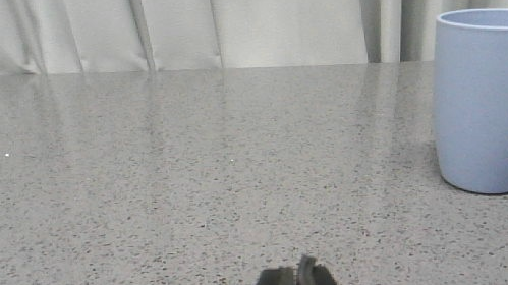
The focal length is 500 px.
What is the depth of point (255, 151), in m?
0.40
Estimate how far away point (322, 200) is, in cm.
32.2
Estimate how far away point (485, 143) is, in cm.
29.8
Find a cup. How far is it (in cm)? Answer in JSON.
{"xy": [502, 58], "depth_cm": 26.9}
